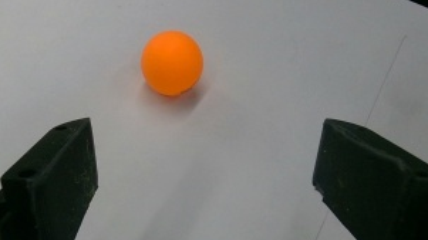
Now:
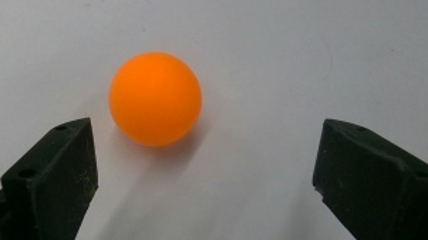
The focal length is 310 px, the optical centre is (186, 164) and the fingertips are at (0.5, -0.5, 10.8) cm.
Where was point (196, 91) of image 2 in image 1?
[200, 59]
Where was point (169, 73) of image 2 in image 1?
[183, 44]
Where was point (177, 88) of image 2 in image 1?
[187, 56]
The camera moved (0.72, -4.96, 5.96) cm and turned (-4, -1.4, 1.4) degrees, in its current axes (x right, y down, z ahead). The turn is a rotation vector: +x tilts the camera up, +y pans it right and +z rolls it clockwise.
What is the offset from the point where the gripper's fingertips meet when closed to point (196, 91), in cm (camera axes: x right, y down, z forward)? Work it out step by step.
In image 1: (200, 59)
Lens distortion: small
With the camera's turn undone = (200, 59) rotated by (4, 1.4, -1.4) degrees = (205, 34)
Shift in y = 34 - 91 = -57 px
Pixels from centre = 34 - 164 = -130 px
Depth = (focal length * move down - pixels from centre * move ahead) / shift = (310 * (-4.96) - (-130) * 5.96) / (-57) = (-1537.6 - (-774.8)) / (-57) = -762.8 / (-57) = 13.4 cm
Right of the camera = (x - centre x) * depth / focal length = (196 - 186) * 13.4 / 310 = 0.4 cm
Down from the camera = (y - centre y) * depth / focal length = (91 - 164) * 13.4 / 310 = -3.2 cm
From the fingertips = (right, down, depth) - fingertips = (0.4, -3.2, 13.4) - (0.5, -0.5, 10.8) = (-0.1, -2.7, 2.6) cm
Between the fingers? no
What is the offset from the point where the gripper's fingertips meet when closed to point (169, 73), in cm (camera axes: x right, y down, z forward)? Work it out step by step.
In image 1: (183, 44)
Lens distortion: small
With the camera's turn undone = (183, 44) rotated by (4, 1.4, -1.4) degrees = (187, 18)
Shift in y = 18 - 73 = -55 px
Pixels from centre = 18 - 164 = -146 px
Depth = (focal length * move down - pixels from centre * move ahead) / shift = (310 * (-4.96) - (-146) * 5.96) / (-55) = (-1537.6 - (-870.16)) / (-55) = -667.44 / (-55) = 12.1 cm
Right of the camera = (x - centre x) * depth / focal length = (169 - 186) * 12.1 / 310 = -0.7 cm
Down from the camera = (y - centre y) * depth / focal length = (73 - 164) * 12.1 / 310 = -3.6 cm
From the fingertips = (right, down, depth) - fingertips = (-0.7, -3.6, 12.1) - (0.5, -0.5, 10.8) = (-1.2, -3.1, 1.3) cm
Between the fingers? no
